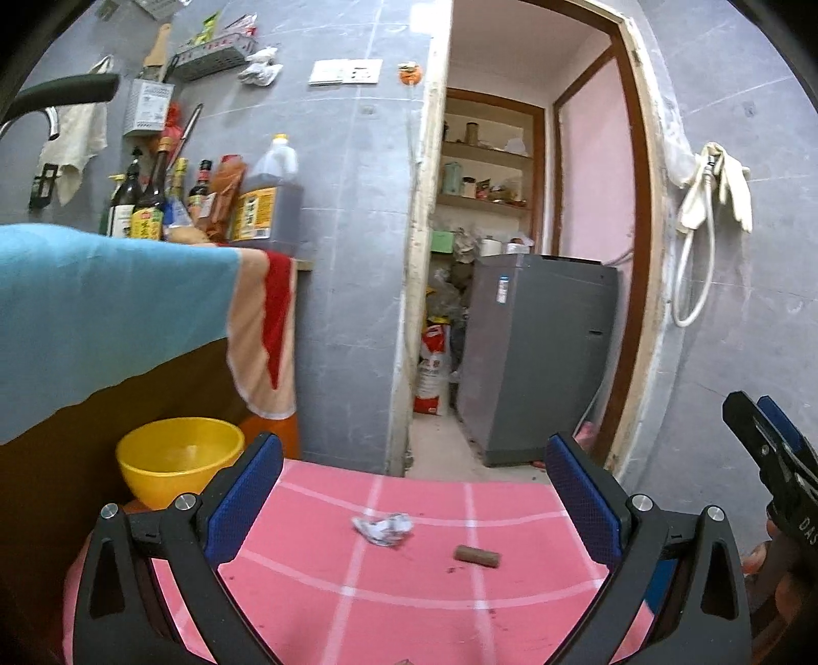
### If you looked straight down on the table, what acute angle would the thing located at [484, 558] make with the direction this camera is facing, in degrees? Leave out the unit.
70

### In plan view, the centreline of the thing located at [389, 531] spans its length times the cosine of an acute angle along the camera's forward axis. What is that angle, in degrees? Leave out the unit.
88

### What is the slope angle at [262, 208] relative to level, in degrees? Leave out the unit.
88

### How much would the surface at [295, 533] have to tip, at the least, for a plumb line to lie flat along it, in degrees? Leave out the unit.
90

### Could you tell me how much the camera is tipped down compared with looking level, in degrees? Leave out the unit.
10

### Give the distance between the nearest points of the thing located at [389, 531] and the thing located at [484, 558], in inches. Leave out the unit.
1.8

